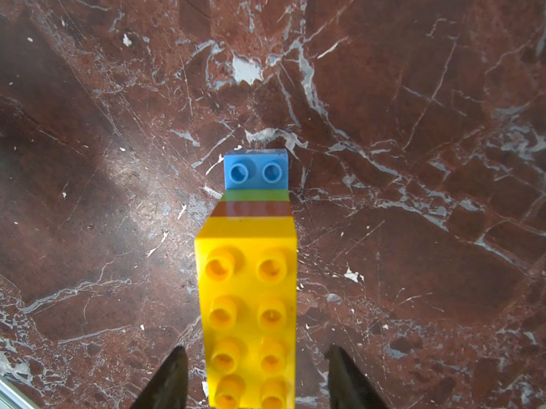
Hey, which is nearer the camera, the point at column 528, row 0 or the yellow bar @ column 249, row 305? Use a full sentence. Checking the point at column 528, row 0 against the yellow bar @ column 249, row 305, the one with less depth is the yellow bar @ column 249, row 305.
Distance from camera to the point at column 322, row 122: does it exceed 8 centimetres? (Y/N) Y
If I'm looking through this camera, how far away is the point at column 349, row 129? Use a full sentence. The point at column 349, row 129 appears at a camera distance of 18.9 centimetres.
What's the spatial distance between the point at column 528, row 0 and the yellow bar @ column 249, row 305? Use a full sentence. A string stretched from the point at column 528, row 0 to the yellow bar @ column 249, row 305 would measure 22.3 centimetres.
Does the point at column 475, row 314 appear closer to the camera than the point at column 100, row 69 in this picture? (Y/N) N
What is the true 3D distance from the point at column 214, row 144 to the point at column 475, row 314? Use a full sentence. Taking depth into account, the point at column 214, row 144 and the point at column 475, row 314 are 23.3 centimetres apart.
